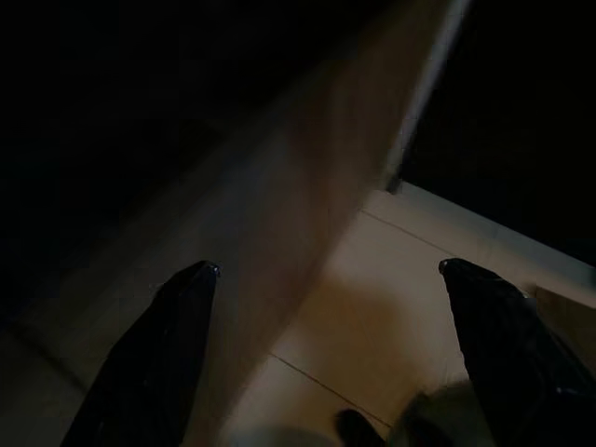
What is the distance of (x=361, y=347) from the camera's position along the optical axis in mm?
947

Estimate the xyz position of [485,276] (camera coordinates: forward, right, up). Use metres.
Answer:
(0.093, 0.046, -0.014)

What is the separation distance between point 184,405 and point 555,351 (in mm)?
77

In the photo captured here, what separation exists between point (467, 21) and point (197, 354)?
105.9 centimetres

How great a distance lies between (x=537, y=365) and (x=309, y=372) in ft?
2.896

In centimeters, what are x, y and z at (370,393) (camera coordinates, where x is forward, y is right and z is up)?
(88.5, 16.5, -41.4)

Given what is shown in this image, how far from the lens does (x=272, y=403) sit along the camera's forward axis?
833mm

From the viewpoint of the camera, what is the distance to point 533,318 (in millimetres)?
77

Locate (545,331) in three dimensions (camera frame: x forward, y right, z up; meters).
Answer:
(0.074, 0.049, -0.023)

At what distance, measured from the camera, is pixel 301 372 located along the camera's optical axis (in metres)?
0.879

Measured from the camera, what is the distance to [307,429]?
0.818 metres

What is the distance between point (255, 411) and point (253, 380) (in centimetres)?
6.4

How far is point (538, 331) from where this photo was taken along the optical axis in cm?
7.4

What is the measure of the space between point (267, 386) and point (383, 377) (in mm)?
284

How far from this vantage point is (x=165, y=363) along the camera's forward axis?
0.248 ft

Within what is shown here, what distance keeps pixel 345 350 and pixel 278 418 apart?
0.737 ft

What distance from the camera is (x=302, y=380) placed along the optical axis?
870mm

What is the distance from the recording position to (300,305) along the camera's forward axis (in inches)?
38.43
